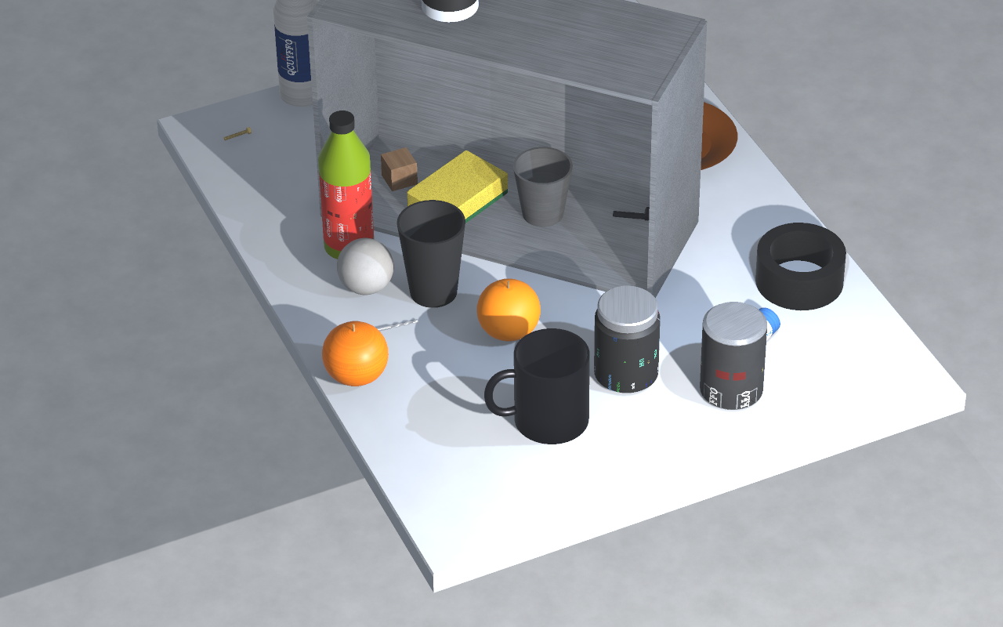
Operator: Looking at this photo, what's the depth of the cube at (399, 169)?
Robot: Around 3.78 m.
Operator: Estimate depth: the cup at (432, 250).
Robot: Around 3.57 m.
Operator: Please tell me the depth of the jar at (627, 339) as seen from the camera.
Robot: Around 3.47 m.
Operator: What distance separates the cup at (432, 250) from the cube at (399, 169)?
Robot: Around 0.24 m.
Operator: Range to the hex key at (633, 215)?
Robot: Around 3.75 m.
Operator: If I'm looking through this camera, how far away is the point at (786, 614)?
Robot: Around 4.46 m.
Operator: Of the two, the point at (462, 147) and the point at (249, 67), which one is farther back?
Robot: The point at (249, 67).
Operator: The point at (534, 417): less than 5 m from camera? (yes/no)
Robot: Yes.
